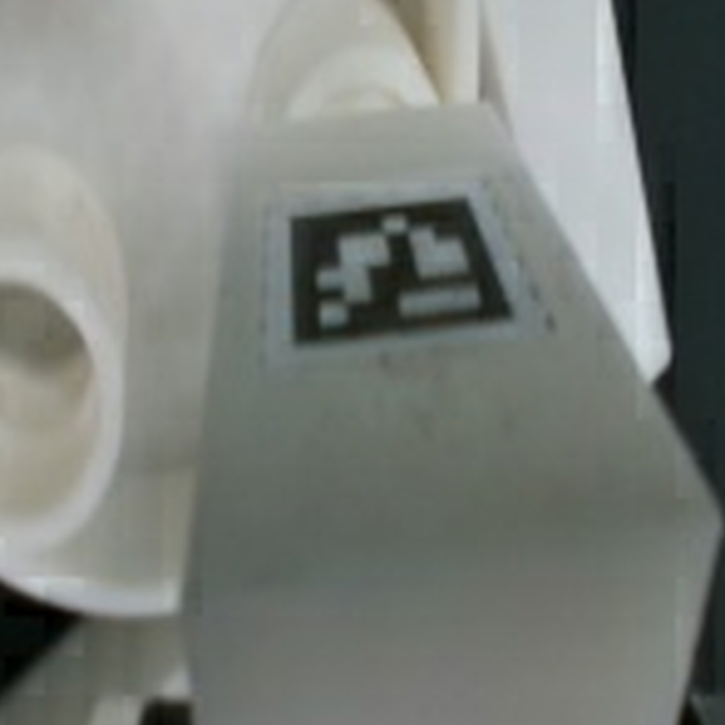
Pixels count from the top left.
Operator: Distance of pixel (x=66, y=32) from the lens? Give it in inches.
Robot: Around 5.3 inches
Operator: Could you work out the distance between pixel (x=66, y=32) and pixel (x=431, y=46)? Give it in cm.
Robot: Around 6.3 centimeters
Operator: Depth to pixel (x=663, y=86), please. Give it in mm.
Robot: Around 167 millimeters
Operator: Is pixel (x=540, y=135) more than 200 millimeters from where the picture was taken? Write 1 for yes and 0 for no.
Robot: 0
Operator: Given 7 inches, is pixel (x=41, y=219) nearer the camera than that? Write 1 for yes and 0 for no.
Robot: 1
